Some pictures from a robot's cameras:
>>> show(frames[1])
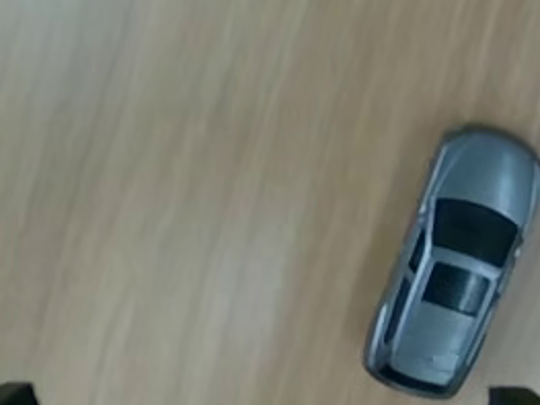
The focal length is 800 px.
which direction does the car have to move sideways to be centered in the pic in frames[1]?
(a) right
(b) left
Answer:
(b)
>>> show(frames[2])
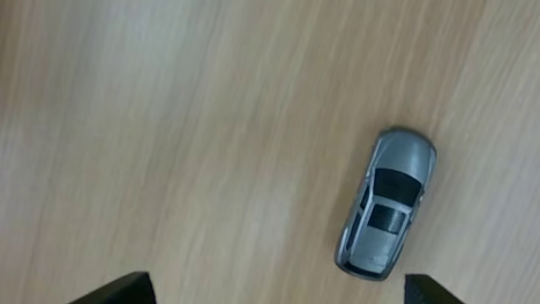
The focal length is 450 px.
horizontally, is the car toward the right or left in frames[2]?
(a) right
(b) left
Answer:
(a)
